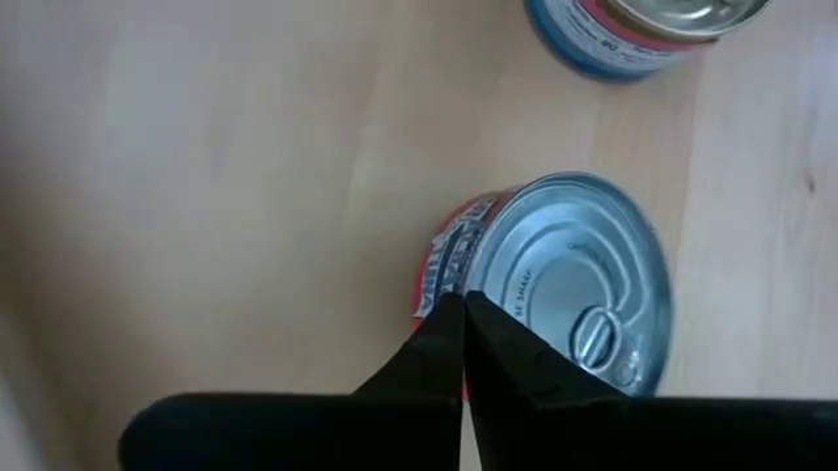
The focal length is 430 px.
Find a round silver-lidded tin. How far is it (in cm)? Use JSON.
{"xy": [547, 244], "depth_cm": 12.4}
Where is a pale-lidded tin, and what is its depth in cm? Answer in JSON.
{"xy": [621, 38], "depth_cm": 15.3}
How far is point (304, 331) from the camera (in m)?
0.154
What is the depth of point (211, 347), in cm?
14.9
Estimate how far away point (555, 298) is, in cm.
12.4
